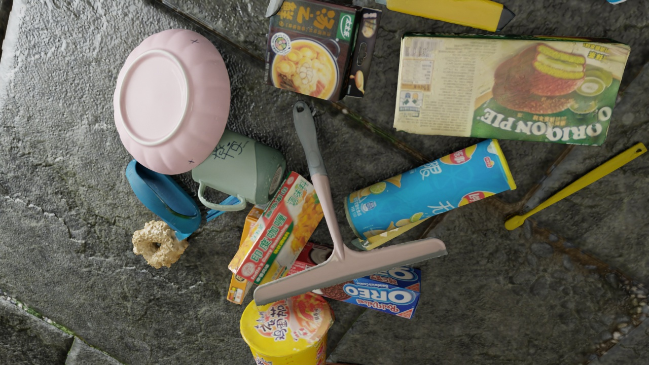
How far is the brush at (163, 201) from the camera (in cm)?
67.4
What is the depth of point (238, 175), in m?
0.591
